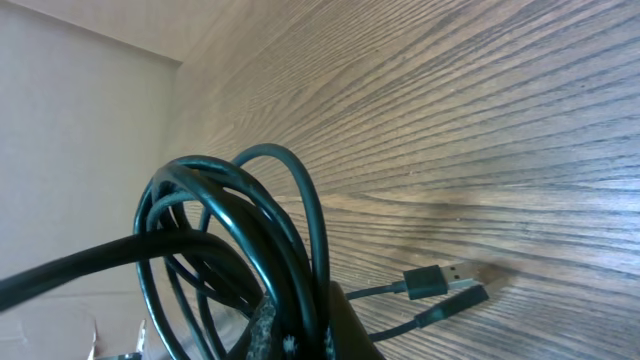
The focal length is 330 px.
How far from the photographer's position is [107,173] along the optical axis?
814mm

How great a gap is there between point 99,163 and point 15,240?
0.757ft

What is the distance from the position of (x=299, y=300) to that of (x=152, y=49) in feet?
2.997

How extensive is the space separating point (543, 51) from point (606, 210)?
8.6 centimetres

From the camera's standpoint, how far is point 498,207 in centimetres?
17.7

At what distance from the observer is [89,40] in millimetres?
799

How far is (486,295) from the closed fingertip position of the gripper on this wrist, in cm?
12.3

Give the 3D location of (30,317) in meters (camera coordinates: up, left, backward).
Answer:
(-0.307, 0.632, -0.710)

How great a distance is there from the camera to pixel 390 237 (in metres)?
0.233

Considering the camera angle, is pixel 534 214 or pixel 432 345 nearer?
pixel 534 214

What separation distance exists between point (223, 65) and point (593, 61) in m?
0.547

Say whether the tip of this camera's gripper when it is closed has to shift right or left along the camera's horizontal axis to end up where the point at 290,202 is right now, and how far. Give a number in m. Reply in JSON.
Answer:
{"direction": "left", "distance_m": 0.028}

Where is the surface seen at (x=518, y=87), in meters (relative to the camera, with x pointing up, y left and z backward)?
(0.050, -0.110, -0.177)

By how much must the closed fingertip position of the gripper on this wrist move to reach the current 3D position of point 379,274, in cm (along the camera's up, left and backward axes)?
(-3.6, -4.6, -14.3)

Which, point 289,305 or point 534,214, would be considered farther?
point 534,214

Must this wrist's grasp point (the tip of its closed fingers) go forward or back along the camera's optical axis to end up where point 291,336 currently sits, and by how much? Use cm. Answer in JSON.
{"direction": "back", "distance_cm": 2.7}

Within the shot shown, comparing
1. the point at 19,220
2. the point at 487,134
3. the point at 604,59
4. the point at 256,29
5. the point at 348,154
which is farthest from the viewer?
the point at 19,220

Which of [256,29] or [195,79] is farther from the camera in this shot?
[195,79]

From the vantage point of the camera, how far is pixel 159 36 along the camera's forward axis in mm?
745

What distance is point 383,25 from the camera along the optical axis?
0.267 metres

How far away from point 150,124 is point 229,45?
1.424ft

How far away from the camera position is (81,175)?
30.71 inches

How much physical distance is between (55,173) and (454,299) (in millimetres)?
896

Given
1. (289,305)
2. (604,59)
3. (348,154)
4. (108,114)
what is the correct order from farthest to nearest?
(108,114) → (348,154) → (604,59) → (289,305)

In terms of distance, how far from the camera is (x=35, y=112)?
733mm

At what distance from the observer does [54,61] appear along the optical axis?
2.483 ft

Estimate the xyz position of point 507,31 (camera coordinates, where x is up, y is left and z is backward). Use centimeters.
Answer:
(8.4, -10.9, -18.5)
